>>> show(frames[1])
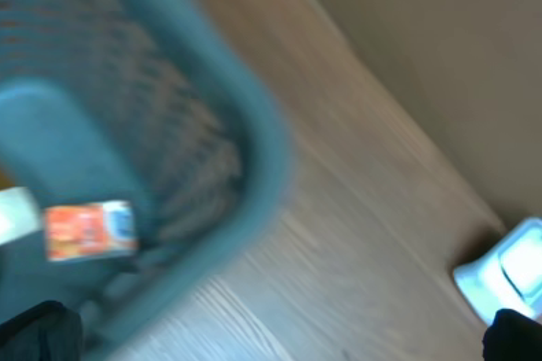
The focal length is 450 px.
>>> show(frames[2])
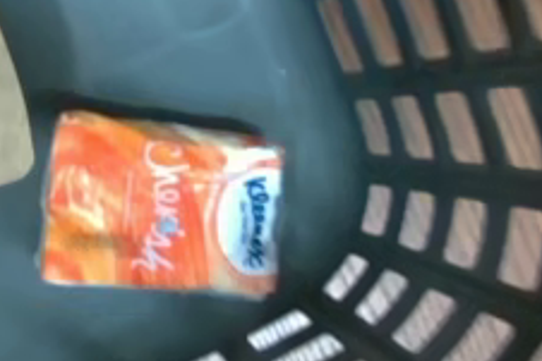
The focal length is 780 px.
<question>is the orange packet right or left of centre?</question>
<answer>left</answer>
